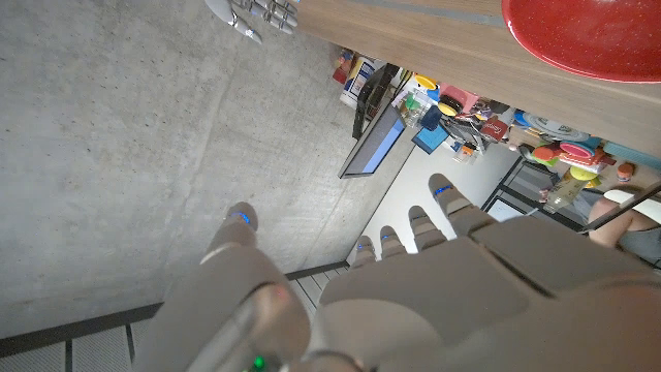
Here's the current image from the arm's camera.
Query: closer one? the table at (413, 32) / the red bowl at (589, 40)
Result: From the camera's viewpoint, the closer of the table at (413, 32) and the red bowl at (589, 40) is the red bowl.
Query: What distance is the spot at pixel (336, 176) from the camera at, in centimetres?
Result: The z-distance from the camera to the spot at pixel (336, 176) is 181.8 centimetres.
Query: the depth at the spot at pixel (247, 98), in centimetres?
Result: In this image, the depth of the spot at pixel (247, 98) is roughly 106.5 centimetres.
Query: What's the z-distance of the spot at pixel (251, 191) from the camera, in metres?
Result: Relative to the camera, the spot at pixel (251, 191) sits at a depth of 1.357 metres.
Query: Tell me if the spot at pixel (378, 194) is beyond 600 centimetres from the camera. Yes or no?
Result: no
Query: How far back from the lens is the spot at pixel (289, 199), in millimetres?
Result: The spot at pixel (289, 199) lies at roughly 1610 millimetres from the camera.
